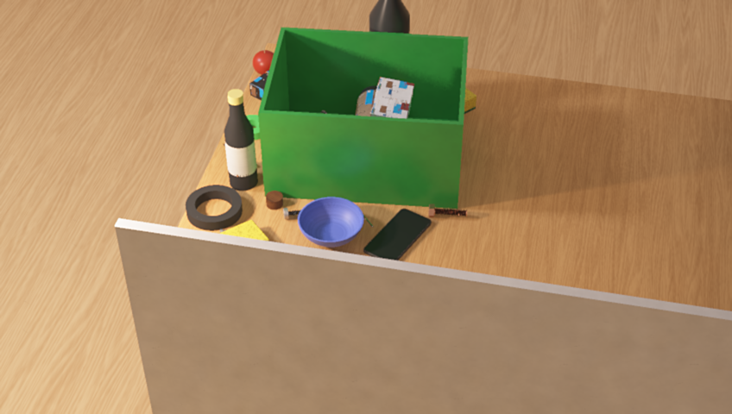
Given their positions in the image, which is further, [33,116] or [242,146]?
[33,116]

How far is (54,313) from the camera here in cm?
305.0

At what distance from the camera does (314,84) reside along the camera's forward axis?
101.97 inches

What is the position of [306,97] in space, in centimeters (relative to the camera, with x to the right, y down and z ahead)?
(-13.4, -24.4, 261.7)

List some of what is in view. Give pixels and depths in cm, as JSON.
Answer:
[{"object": "bowl", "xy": [331, 221], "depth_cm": 237.2}, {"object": "phone", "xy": [397, 235], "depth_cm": 233.5}]

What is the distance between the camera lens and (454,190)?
2372 mm

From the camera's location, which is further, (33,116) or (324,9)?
(324,9)

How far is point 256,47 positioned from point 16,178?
3.081 ft

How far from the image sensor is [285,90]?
8.409 ft

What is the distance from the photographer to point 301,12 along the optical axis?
13.440 ft

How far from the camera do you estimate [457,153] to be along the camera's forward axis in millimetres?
2307

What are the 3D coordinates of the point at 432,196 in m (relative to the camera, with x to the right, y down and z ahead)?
(0.136, -0.022, 2.388)

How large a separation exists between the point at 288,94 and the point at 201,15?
62.04 inches

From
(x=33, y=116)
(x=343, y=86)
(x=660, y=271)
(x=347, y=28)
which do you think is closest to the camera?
(x=660, y=271)

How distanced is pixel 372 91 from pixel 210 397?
720 millimetres

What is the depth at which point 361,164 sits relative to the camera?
234.9cm

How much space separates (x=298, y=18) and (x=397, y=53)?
1.62 meters

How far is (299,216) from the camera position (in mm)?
2328
